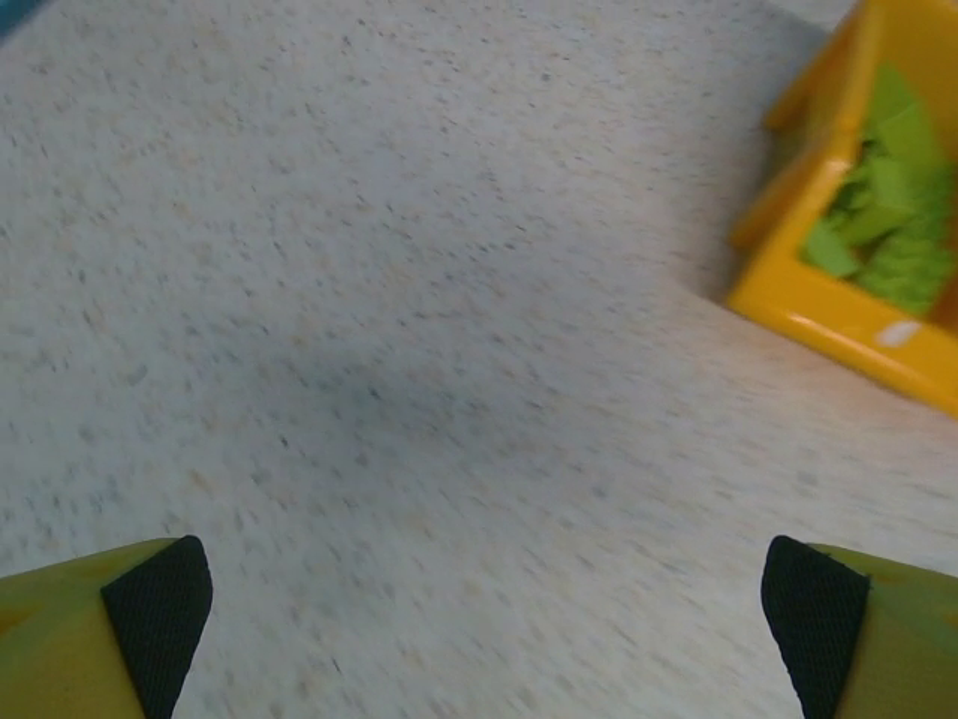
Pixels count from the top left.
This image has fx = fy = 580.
I need to center on the yellow rectangular plastic bin seen at <909, 352>. Shift left or right?

right

The yellow rectangular plastic bin seen at <909, 352>: still ahead of the fingertips after they advance 0.3 metres in the direction they face? Reply YES or NO.

NO.

